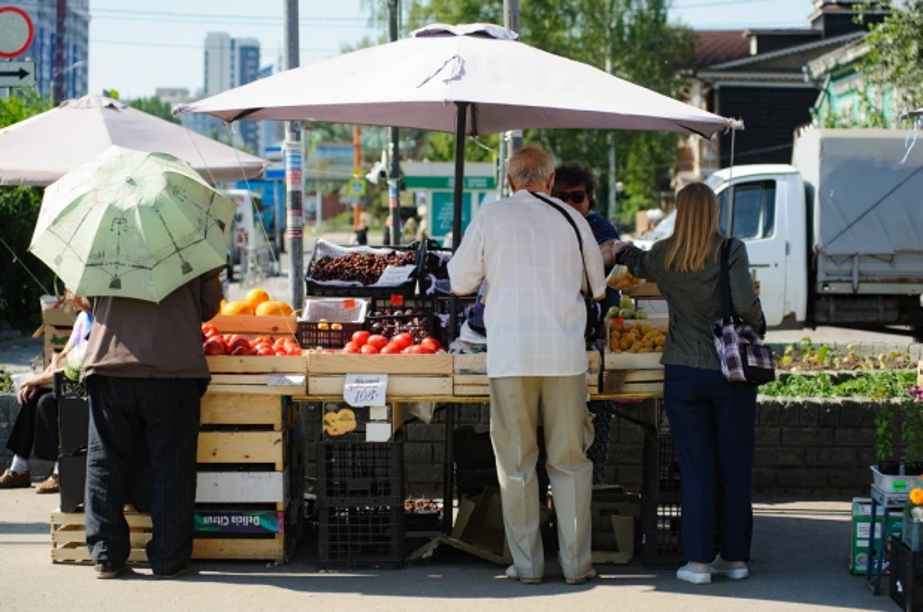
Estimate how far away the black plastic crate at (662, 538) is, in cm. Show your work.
Edge pixels: (662, 500), (662, 568)
True size ≈ 35.6 cm
Size in the image = 568 − 500 = 68 px
Focal length ≈ 1330 px
Depth = focal length × true size ÷ size in the image = 1330 × 35.6 ÷ 68 = 696.3 cm
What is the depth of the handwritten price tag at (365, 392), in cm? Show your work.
Edge pixels: (343, 390), (386, 390)
True size ≈ 22.6 cm
Size in the image = 386 − 343 = 43 px
Depth = focal length × true size ÷ size in the image = 1330 × 22.6 ÷ 43 = 699.0 cm
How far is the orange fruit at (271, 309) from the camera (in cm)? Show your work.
Edge pixels: (255, 310), (293, 310)
True size ≈ 23.8 cm
Size in the image = 293 − 255 = 38 px
Depth = focal length × true size ÷ size in the image = 1330 × 23.8 ÷ 38 = 833.0 cm
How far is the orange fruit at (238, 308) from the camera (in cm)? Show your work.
Edge pixels: (220, 312), (253, 310)
True size ≈ 21.1 cm
Size in the image = √((253 − 220)² + (312 − 310)²) = 33 px
Depth = focal length × true size ÷ size in the image = 1330 × 21.1 ÷ 33 = 850.4 cm
